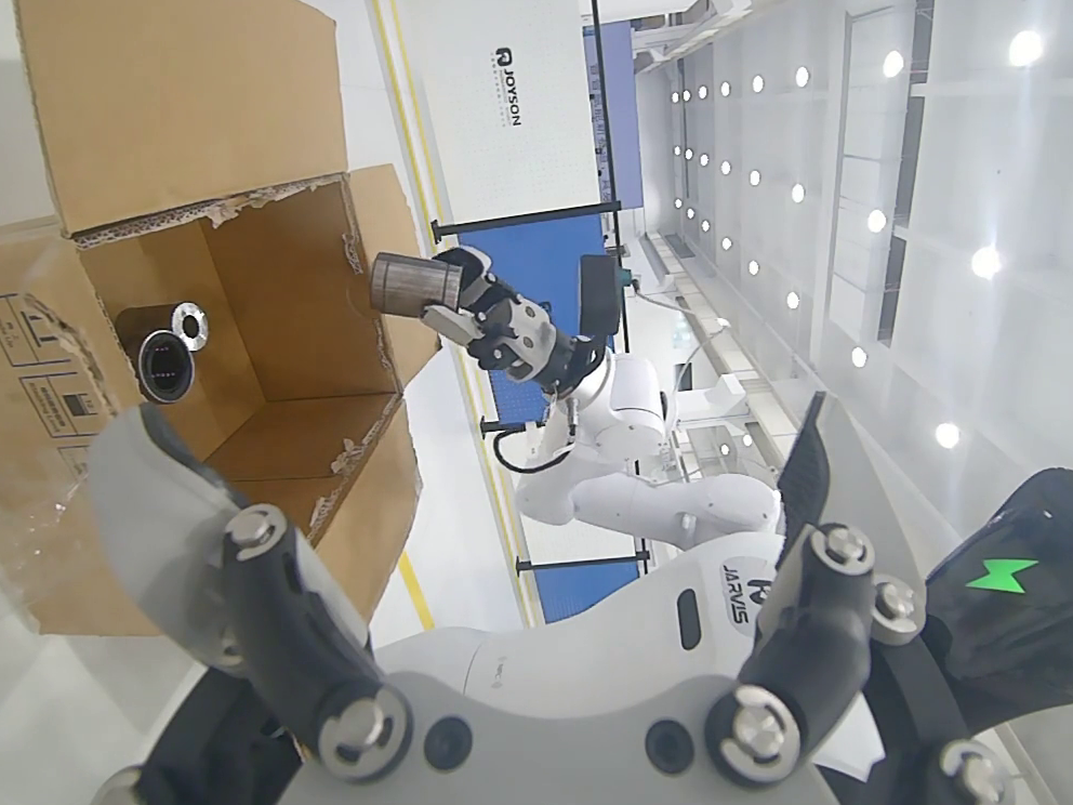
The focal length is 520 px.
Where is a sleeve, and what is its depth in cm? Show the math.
Position in the image: (409, 284)
Endpoints: (370, 280), (459, 295)
Apparent size = sqrt((459 - 370)^2 + (295 - 280)^2) = 90 px
True size ≈ 7.6 cm
Depth = focal length * true size / apparent size = 520 * 7.6 / 90 = 43.9 cm
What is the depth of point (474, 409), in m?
3.722
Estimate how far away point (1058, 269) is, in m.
4.311
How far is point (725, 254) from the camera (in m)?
8.886
